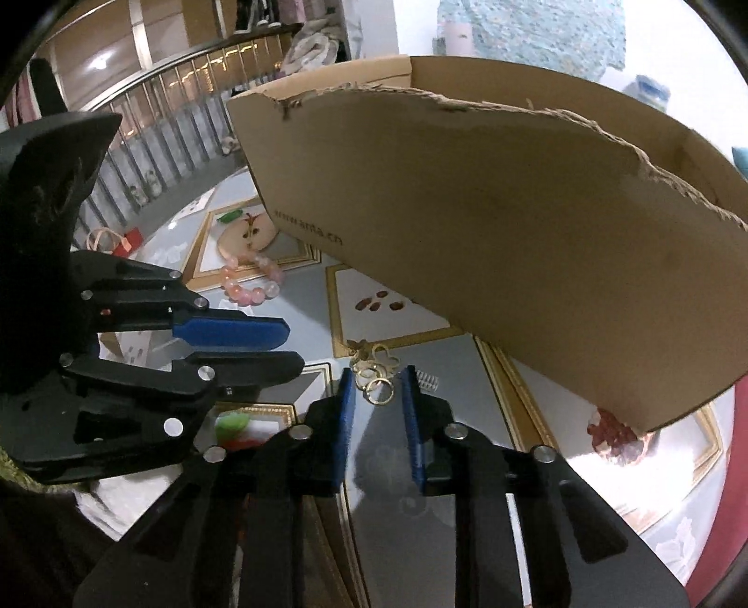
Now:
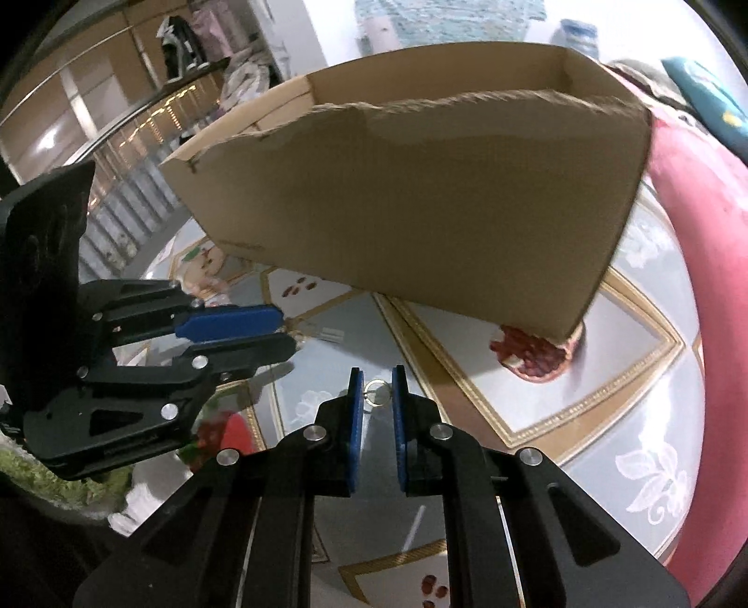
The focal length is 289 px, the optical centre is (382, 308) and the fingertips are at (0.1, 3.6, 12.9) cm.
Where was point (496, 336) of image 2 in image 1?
[594, 419]
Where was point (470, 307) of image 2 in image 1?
[571, 380]
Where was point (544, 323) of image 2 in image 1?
[636, 412]
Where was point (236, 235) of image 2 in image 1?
[296, 208]
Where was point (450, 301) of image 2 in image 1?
[552, 368]
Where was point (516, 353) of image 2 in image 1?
[607, 440]
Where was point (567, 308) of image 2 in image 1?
[660, 402]
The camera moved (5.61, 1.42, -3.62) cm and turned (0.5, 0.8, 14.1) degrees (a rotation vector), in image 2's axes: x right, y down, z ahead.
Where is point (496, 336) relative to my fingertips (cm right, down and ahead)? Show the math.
Match in image 1: (594, 419)
Lens distortion: too large to triangulate
Depth by eye ≈ 14.8 cm
Right of the camera ≈ 6.2 cm
Down from the camera ≈ 1.5 cm
Offset = (right, down, depth) - fingertips = (6.2, 1.5, 14.8) - (0.1, 3.6, 12.9) = (6.1, -2.1, 1.9) cm
Would closing now pinch that exact spot? no
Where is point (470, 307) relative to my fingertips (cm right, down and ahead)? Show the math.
Match in image 1: (571, 380)
Lens distortion: too large to triangulate
Depth by eye ≈ 15.0 cm
Right of the camera = (x - centre x) · depth / focal length = (470 - 382) · 15.0 / 289 = 4.6 cm
Down from the camera = (y - centre y) · depth / focal length = (307 - 308) · 15.0 / 289 = -0.1 cm
Offset = (right, down, depth) - fingertips = (4.6, -0.1, 15.0) - (0.1, 3.6, 12.9) = (4.5, -3.7, 2.1) cm
Would closing now pinch that exact spot? no
